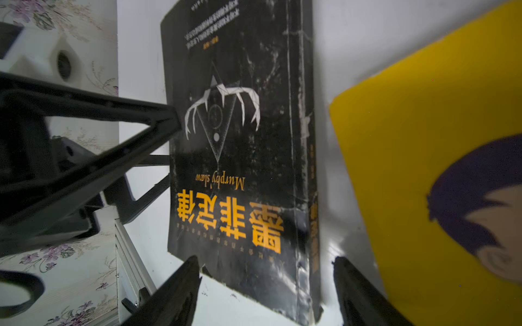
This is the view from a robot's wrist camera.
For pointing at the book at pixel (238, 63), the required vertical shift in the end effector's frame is up.
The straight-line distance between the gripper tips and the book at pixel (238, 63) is 11.9 centimeters.
